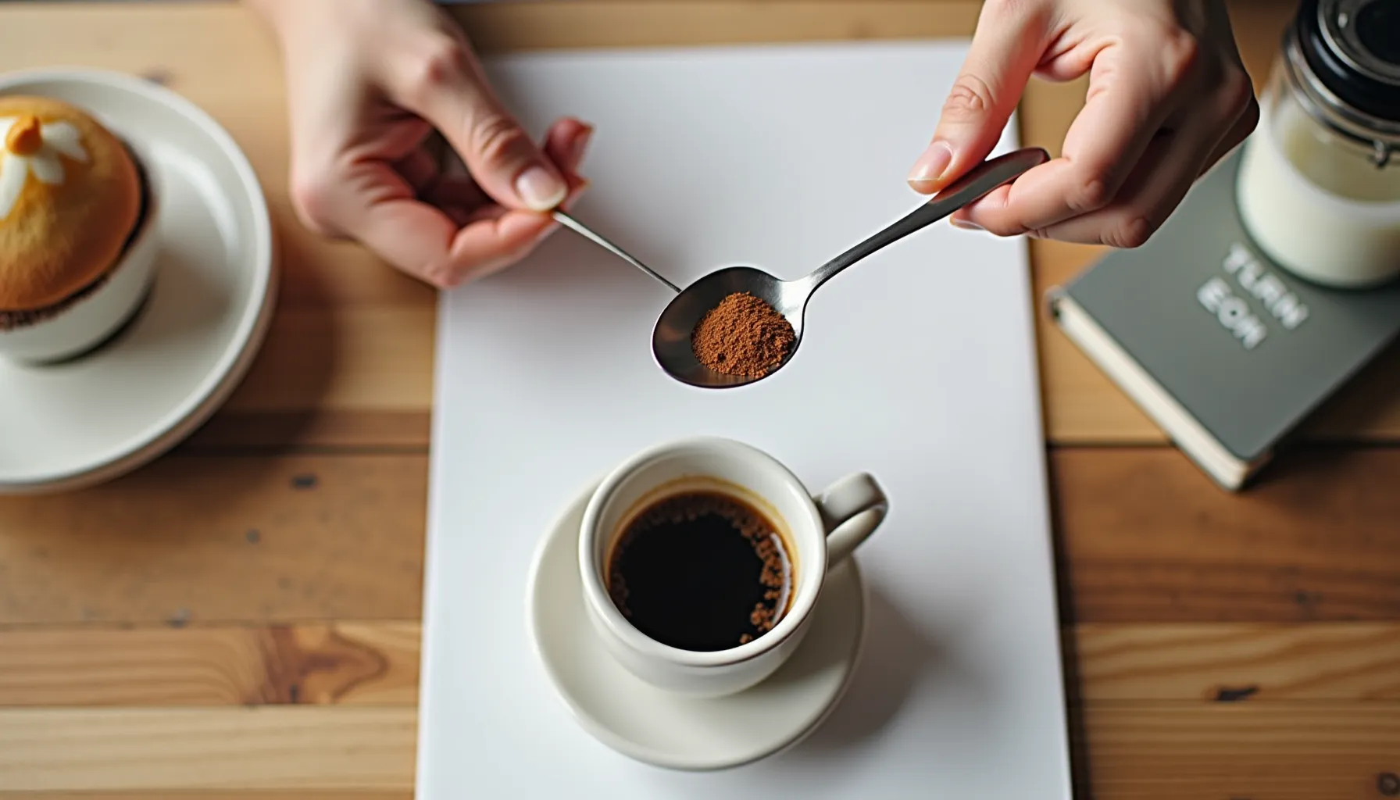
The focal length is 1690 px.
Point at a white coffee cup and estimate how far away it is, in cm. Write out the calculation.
Pixel: (755, 487)
Endpoints: (590, 616), (875, 482)
Apparent span = sqrt((875 - 590)**2 + (616 - 482)**2) = 315 px
Physical span ~ 10.7 cm
Depth = focal length * physical span / apparent span = 1690 * 10.7 / 315 = 57.4 cm
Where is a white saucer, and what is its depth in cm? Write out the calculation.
Pixel: (673, 715)
Endpoints: (537, 644), (839, 698)
Apparent span = sqrt((839 - 537)**2 + (698 - 644)**2) = 307 px
Physical span ~ 10.8 cm
Depth = focal length * physical span / apparent span = 1690 * 10.8 / 307 = 59.5 cm
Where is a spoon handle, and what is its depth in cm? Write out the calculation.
Pixel: (937, 206)
Endpoints: (808, 287), (1043, 150)
Apparent span = sqrt((1043 - 808)**2 + (287 - 150)**2) = 272 px
Physical span ~ 9.4 cm
Depth = focal length * physical span / apparent span = 1690 * 9.4 / 272 = 58.4 cm
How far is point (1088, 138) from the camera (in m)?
0.575
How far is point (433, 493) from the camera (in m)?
0.646
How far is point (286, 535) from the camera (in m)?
0.646
